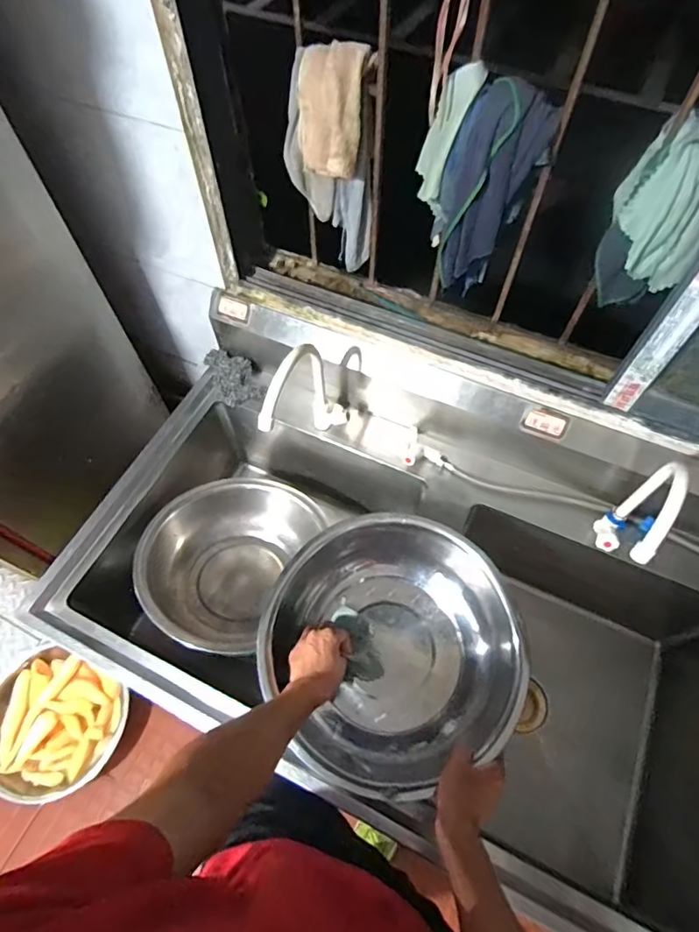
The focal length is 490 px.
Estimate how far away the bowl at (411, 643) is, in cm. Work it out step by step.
Opposite edges: (396, 513), (396, 801)
Physical span ≈ 45.2 cm
Span in pixels = 801 - 513 = 288 px
Distance from the camera = focal length × physical span / span in pixels = 490 × 45.2 / 288 = 76.9 cm
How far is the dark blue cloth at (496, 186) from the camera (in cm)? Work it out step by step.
Opposite edges: (542, 93), (440, 285)
Physical span ≈ 33.3 cm
Span in pixels = √((542 - 440)² + (285 - 93)²) = 217 px
Distance from the camera = focal length × physical span / span in pixels = 490 × 33.3 / 217 = 75.2 cm
